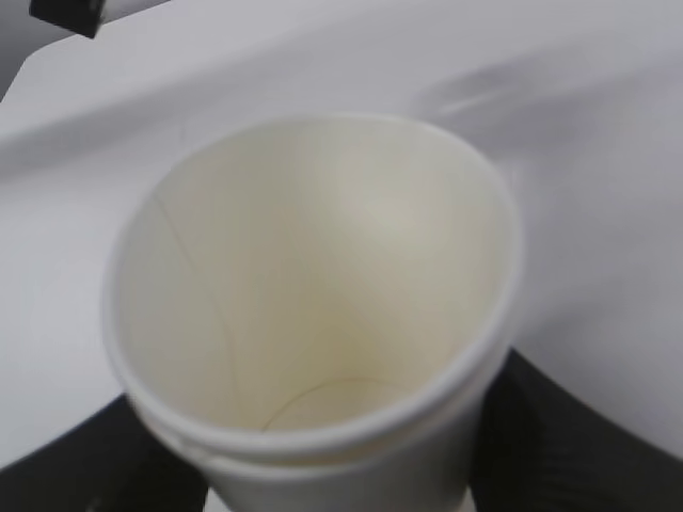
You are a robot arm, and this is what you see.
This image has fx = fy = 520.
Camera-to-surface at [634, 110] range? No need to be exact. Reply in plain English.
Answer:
About 261mm.
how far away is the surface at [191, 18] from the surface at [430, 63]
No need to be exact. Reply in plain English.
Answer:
That's roughly 321mm.
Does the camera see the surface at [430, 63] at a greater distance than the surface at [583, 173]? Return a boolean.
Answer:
true
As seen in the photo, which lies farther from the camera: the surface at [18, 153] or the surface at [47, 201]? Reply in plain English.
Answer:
Farther: the surface at [18, 153]
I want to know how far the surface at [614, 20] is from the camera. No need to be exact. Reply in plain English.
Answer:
Estimated at 329mm.
